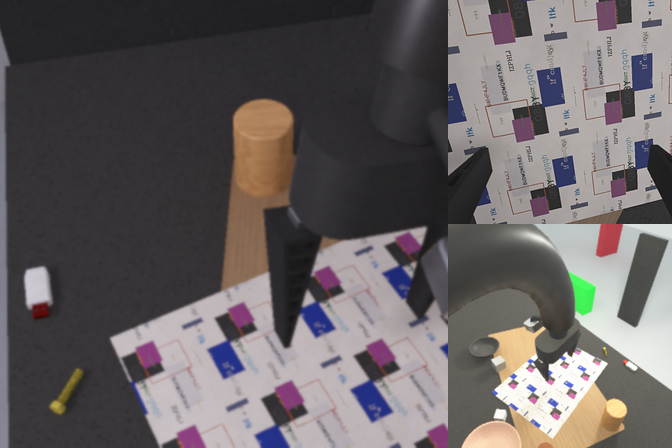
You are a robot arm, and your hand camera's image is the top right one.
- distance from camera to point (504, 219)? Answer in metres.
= 0.192
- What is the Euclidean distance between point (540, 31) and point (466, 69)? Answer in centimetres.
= 5.9
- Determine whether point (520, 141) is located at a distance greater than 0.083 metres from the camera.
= yes
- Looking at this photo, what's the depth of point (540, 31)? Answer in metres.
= 0.154
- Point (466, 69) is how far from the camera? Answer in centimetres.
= 15.3
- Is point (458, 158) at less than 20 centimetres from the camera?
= yes
